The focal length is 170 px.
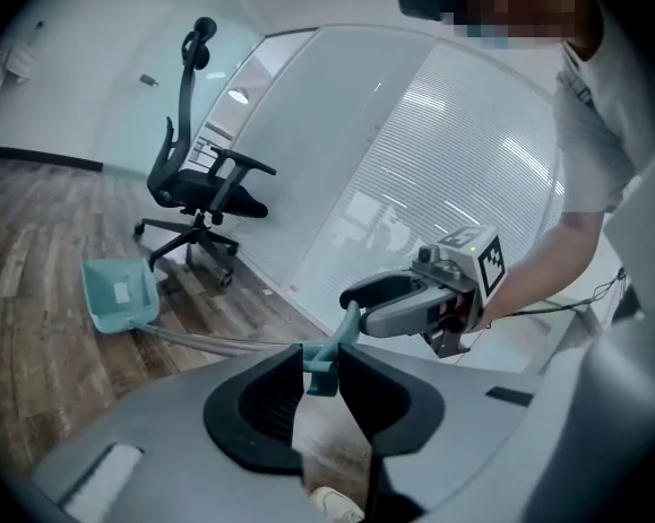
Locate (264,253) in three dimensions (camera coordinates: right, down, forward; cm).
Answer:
(-43.8, -5.5, 113.6)

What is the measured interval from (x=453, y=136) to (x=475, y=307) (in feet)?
3.668

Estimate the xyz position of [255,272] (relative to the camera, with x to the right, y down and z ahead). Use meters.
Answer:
(-0.510, 0.080, 1.143)

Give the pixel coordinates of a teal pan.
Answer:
[120, 295]

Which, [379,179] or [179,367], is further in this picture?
[379,179]

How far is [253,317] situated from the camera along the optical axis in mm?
766

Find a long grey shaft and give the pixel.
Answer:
(216, 341)

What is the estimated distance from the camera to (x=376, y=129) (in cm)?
86.1

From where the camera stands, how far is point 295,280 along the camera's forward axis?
3.489 feet

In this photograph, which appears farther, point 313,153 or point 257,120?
point 257,120

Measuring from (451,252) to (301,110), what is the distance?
1.417 meters

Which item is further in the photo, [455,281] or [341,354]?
[455,281]

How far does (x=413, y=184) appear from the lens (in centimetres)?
82.8

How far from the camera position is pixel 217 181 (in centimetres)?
82.3

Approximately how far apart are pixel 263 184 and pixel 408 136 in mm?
1002

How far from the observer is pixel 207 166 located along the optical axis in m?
2.022

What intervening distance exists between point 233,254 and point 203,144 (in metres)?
1.976

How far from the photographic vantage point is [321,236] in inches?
39.37

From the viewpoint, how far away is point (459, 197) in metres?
0.756
